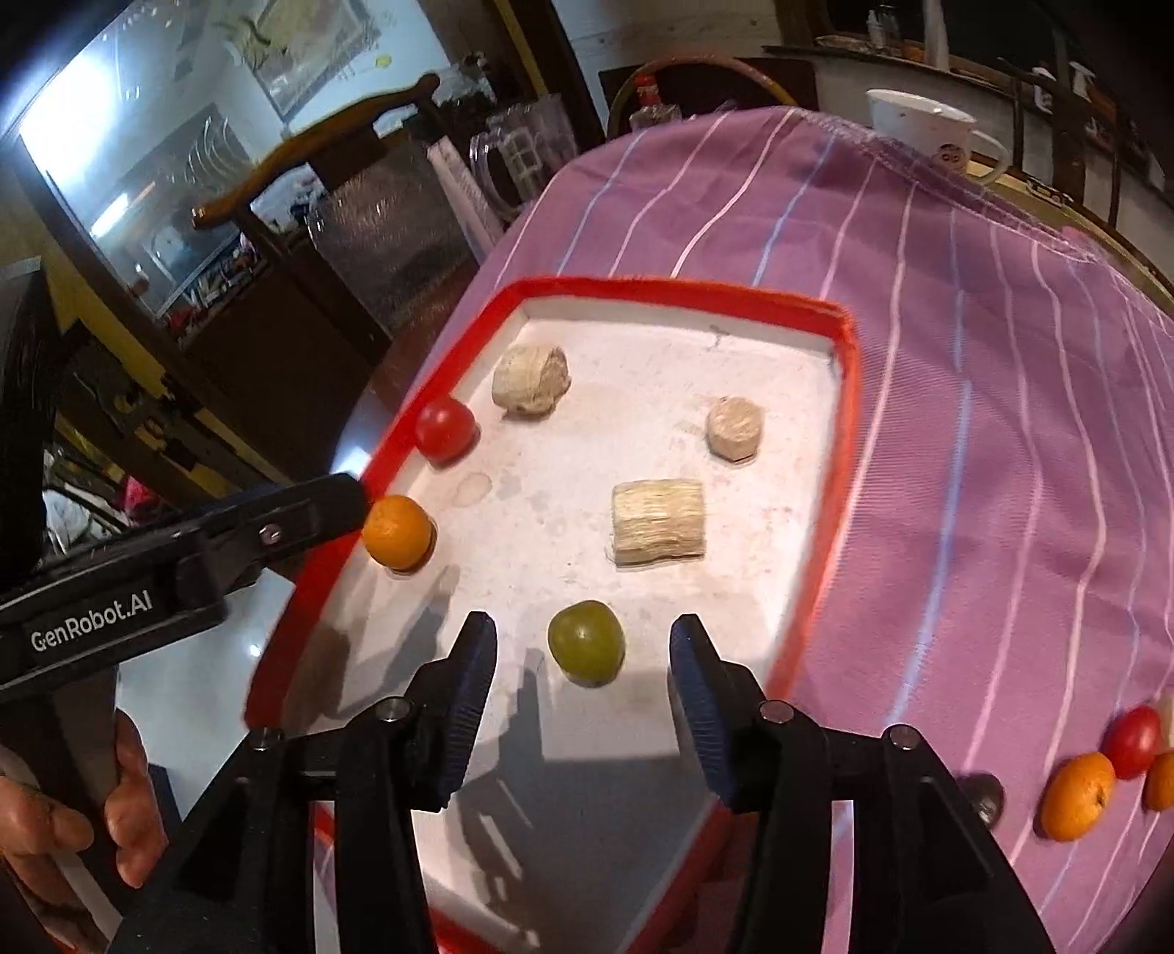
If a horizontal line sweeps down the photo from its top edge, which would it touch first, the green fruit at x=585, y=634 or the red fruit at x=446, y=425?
the red fruit

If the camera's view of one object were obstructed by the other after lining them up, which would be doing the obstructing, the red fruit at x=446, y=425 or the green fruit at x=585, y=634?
the green fruit

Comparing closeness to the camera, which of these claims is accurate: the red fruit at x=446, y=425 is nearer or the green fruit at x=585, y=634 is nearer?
the green fruit is nearer

